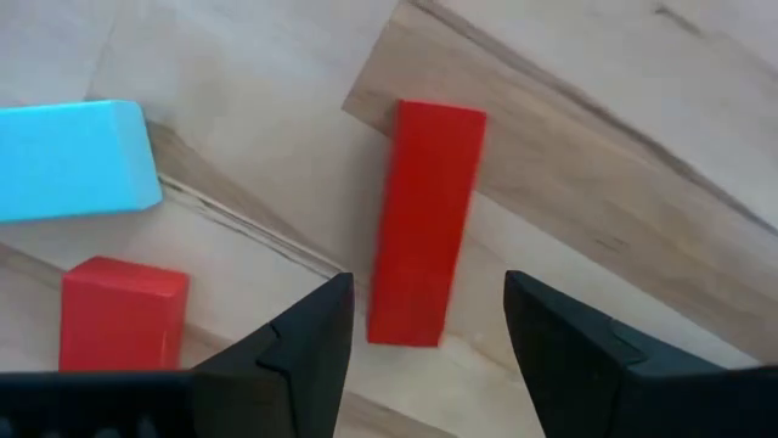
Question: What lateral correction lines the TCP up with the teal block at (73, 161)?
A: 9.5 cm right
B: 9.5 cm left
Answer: B

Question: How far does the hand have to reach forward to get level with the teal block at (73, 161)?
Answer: 0.5 cm

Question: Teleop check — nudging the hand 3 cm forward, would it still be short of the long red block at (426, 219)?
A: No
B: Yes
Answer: A

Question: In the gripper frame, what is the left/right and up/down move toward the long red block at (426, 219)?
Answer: 0.2 cm left, then 1.4 cm up

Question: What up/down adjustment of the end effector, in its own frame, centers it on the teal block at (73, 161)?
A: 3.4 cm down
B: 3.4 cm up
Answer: B

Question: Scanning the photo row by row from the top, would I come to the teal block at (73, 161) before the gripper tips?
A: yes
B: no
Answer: A

